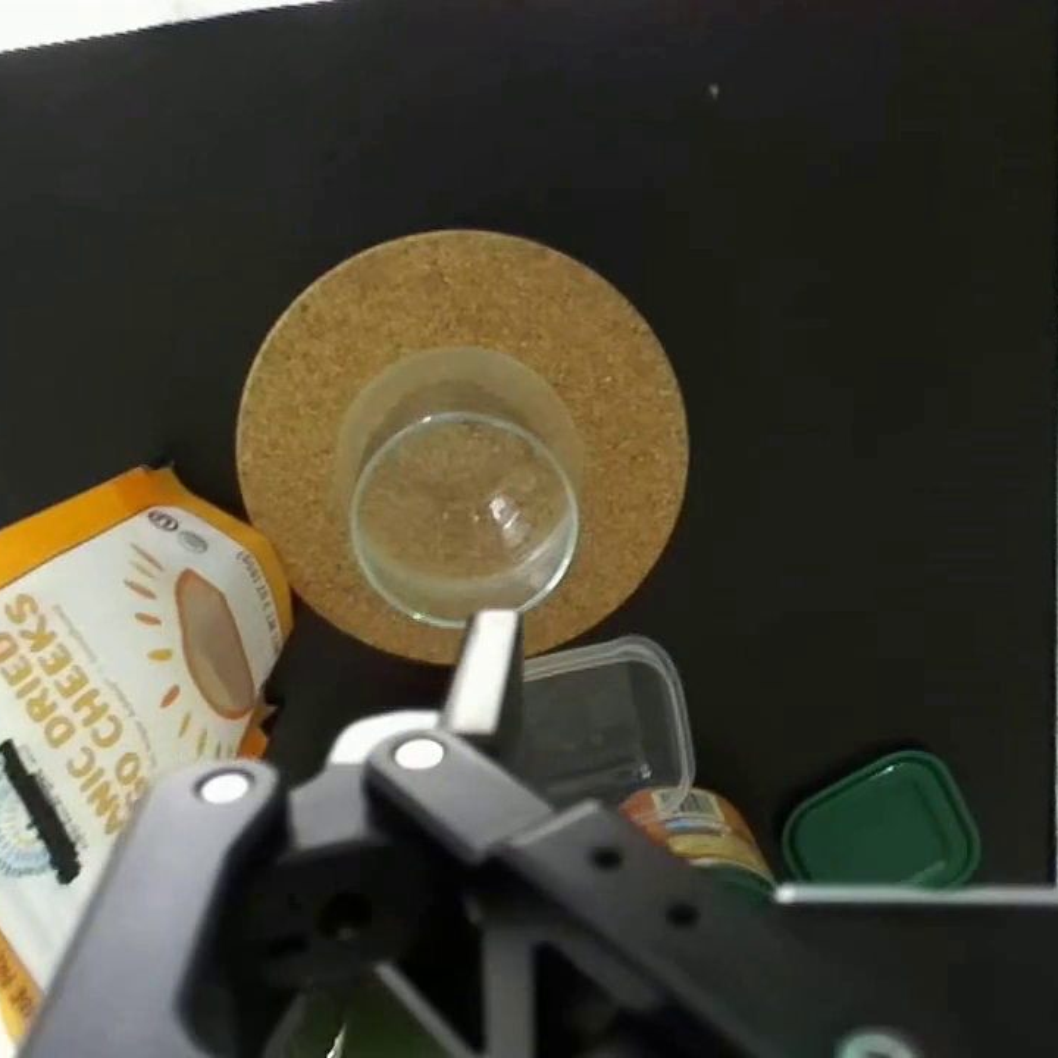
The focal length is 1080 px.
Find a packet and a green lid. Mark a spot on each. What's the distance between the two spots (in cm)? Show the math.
Packet: pixel (49, 670), depth ≈ 31.4 cm
Green lid: pixel (879, 832), depth ≈ 52.9 cm
Difference in the image plane ≈ 31.6 cm
Depth difference = 52.9 − 31.4 = 21.5 cm
Straight-line distance = √(difference in the image plane² + depth difference²) = √(31.6² + 21.5²) = 38.2 cm
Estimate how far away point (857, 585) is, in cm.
49.3
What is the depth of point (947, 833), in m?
0.54
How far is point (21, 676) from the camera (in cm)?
30.5
